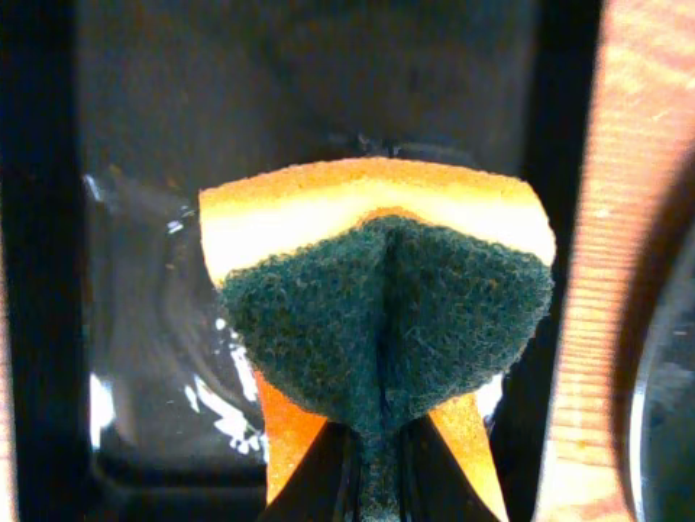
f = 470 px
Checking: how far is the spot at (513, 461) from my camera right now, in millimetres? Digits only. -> 195
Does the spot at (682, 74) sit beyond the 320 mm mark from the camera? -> no
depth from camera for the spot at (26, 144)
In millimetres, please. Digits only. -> 155
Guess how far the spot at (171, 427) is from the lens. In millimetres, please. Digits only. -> 205
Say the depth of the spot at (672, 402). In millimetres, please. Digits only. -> 215
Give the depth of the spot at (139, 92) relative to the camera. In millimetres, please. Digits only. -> 182
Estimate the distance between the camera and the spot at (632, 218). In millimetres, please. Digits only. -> 204
